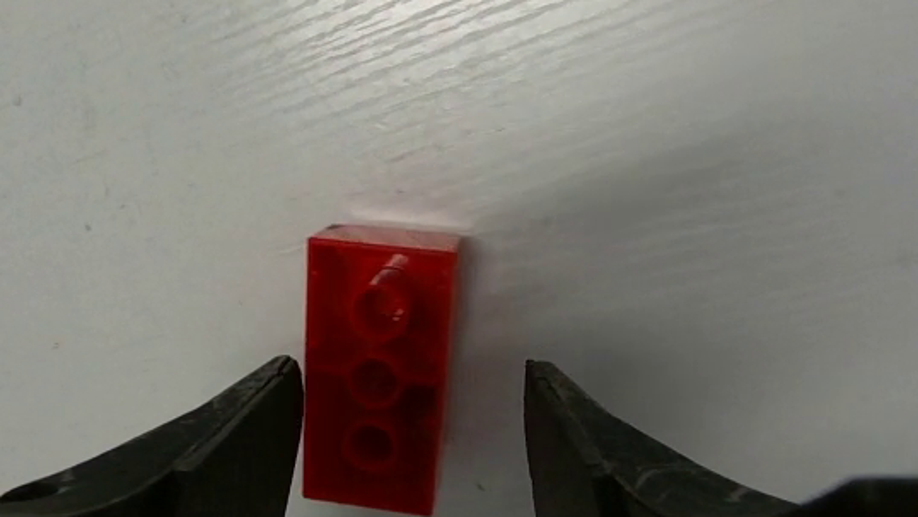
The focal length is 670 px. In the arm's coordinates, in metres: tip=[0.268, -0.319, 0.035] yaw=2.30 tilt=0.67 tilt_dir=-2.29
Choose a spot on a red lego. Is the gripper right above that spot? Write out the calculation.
Red lego: pixel (381, 284)
Where the gripper would land: (410, 375)
Gap right in the image ~ -0.005 m
Gap up in the image ~ 0.021 m
Image right, in the arm's axes = (cos(yaw), sin(yaw)) = (cos(2.30), sin(2.30)) = (-0.666, 0.746)
Image up, in the arm's axes = (-sin(yaw), cos(yaw)) = (-0.746, -0.666)
Move = gap right * image right + gap up * image up = -0.005 * (-0.666, 0.746) + 0.021 * (-0.746, -0.666) = (-0.012, -0.018) m
Goal = tip + move = (0.268, -0.319) + (-0.012, -0.018) = (0.256, -0.337) m
Distance to move = sqrt((-0.012)**2 + (-0.018)**2) = 0.022 m
Lined up (within 0.02 m)? 0.022 >= 0.02, so no
